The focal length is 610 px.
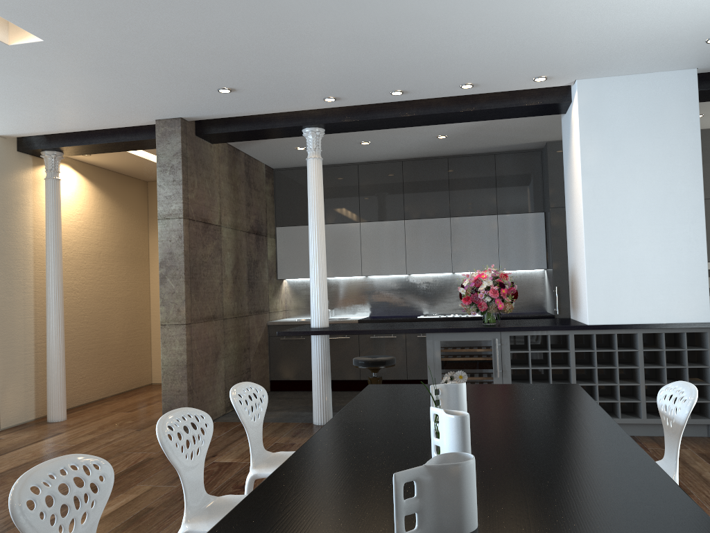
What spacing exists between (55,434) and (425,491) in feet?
18.3

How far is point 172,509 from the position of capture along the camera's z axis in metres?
3.75

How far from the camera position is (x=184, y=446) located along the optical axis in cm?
242

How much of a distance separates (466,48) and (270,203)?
4.46 m

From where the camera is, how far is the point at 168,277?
19.2 feet

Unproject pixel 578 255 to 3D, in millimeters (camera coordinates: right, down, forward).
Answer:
(1978, -95, 5440)

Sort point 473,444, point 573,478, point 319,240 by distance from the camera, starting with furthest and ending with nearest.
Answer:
point 319,240 > point 473,444 > point 573,478

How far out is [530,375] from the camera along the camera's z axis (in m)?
5.23

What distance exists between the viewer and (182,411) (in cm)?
256

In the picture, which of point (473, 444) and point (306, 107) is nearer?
point (473, 444)

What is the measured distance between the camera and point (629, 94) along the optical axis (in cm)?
510

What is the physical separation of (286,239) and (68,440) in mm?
3801

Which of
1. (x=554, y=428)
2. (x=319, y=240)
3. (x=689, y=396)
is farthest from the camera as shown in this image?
(x=319, y=240)

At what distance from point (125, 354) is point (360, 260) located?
11.3 ft

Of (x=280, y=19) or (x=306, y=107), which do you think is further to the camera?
(x=306, y=107)

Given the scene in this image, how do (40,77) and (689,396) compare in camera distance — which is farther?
(40,77)

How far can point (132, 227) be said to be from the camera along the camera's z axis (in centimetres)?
870

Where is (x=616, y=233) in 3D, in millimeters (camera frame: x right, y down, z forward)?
(2165, -272, 5087)

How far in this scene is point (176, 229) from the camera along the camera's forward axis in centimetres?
586

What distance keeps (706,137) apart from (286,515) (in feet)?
23.7

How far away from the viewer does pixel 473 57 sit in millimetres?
4597

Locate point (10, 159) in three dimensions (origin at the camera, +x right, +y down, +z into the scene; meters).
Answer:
(-3.62, -1.13, 6.47)

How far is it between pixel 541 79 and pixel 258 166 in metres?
3.98
